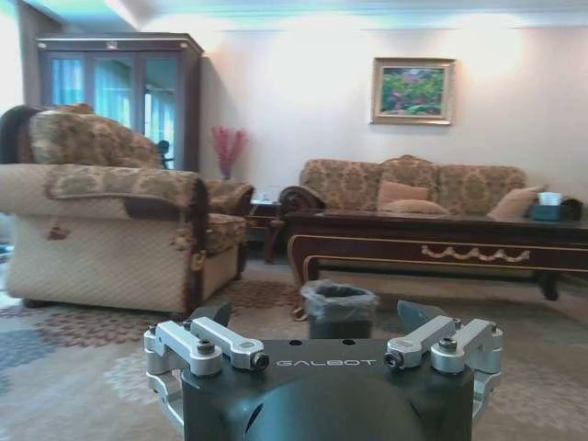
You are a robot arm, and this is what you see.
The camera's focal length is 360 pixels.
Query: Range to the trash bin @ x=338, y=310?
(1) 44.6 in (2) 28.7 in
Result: (1) 44.6 in
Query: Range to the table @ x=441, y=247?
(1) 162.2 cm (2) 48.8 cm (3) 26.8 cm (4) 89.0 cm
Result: (1) 162.2 cm
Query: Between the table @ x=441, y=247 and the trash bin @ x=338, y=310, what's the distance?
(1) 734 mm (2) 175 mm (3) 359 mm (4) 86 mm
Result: (1) 734 mm
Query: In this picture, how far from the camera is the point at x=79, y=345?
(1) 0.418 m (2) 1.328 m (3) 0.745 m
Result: (2) 1.328 m
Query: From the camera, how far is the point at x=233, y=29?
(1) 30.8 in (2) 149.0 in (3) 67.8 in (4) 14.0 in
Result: (2) 149.0 in
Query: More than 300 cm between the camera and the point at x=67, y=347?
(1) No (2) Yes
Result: (1) No
